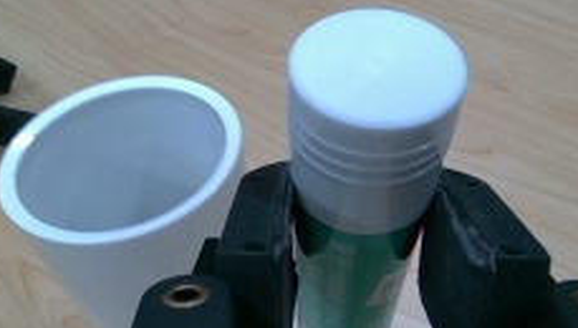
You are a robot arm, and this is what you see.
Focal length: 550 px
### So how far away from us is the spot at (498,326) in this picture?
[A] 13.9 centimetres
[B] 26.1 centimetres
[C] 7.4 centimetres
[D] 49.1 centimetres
C

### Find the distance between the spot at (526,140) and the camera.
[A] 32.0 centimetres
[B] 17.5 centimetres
A

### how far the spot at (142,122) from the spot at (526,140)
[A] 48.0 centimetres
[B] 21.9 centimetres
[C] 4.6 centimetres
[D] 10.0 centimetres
B

